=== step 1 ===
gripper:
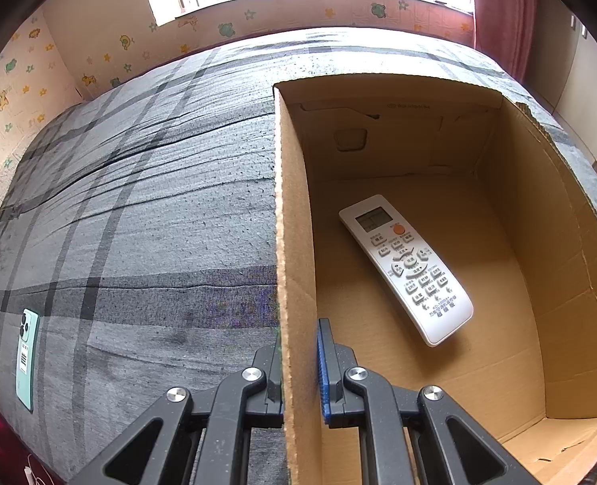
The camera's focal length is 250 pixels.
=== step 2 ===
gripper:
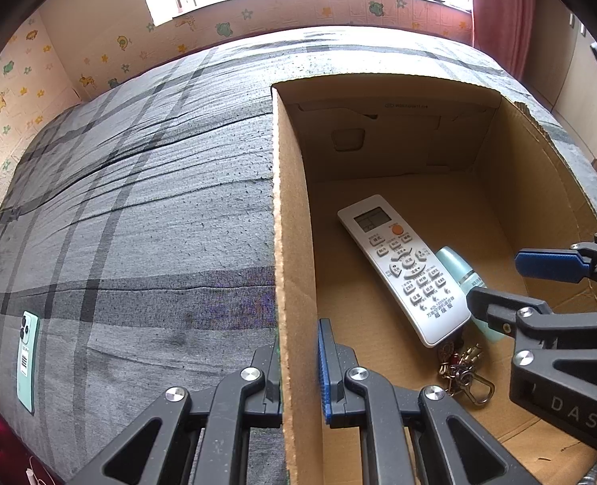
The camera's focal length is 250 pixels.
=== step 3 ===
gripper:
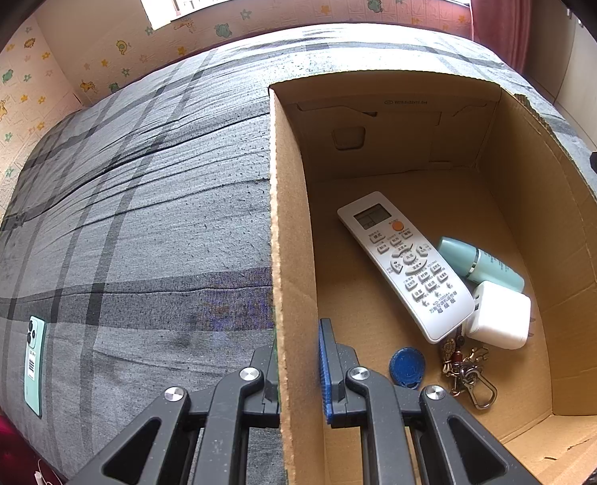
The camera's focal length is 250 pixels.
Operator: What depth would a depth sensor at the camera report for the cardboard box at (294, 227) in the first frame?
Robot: Roughly 105 millimetres
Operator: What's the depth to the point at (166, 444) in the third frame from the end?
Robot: Roughly 40 millimetres
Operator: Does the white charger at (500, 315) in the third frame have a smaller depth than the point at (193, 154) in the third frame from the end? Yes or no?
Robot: Yes
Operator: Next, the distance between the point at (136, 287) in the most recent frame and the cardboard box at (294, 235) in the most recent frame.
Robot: Roughly 210 millimetres
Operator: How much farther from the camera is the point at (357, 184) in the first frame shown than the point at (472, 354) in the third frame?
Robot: 104 millimetres
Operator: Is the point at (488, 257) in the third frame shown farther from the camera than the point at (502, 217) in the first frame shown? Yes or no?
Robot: No
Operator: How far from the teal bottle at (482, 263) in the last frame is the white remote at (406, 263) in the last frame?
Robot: Roughly 65 millimetres
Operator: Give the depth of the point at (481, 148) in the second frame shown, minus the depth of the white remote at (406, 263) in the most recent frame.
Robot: 34 millimetres
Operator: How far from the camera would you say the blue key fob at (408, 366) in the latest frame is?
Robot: Roughly 145 millimetres
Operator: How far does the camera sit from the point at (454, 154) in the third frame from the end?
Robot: Roughly 213 millimetres
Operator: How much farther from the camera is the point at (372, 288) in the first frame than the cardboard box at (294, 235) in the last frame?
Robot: 78 millimetres
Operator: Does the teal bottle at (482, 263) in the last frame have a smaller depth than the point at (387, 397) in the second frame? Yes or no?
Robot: No
